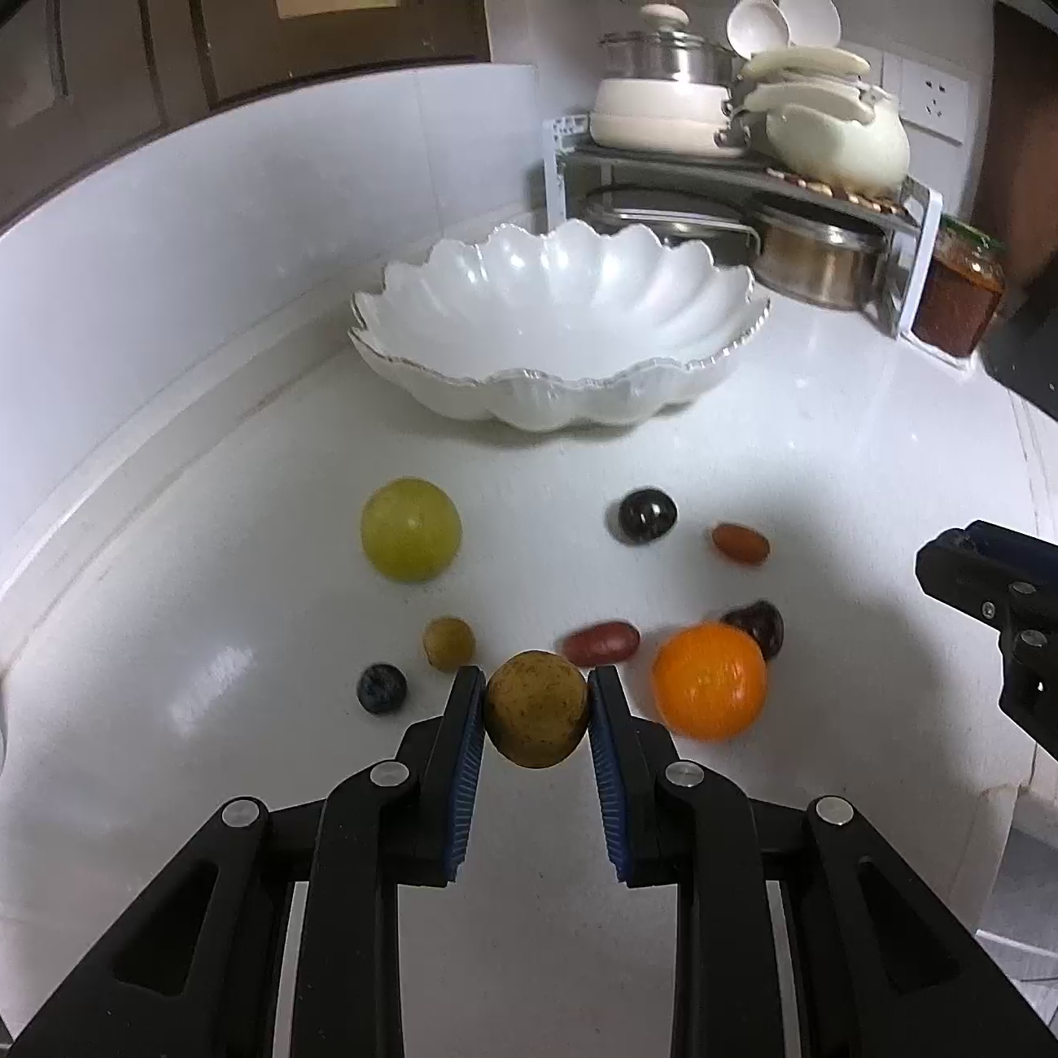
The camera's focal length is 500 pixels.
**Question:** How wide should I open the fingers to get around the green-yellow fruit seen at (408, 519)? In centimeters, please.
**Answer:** Just about 4.6 cm.

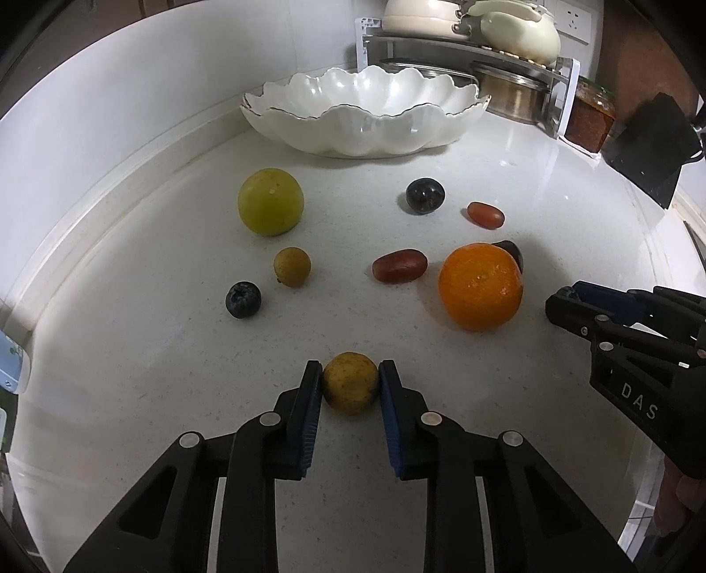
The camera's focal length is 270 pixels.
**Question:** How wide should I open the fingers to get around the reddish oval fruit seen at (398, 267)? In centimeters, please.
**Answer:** Just about 1.8 cm.

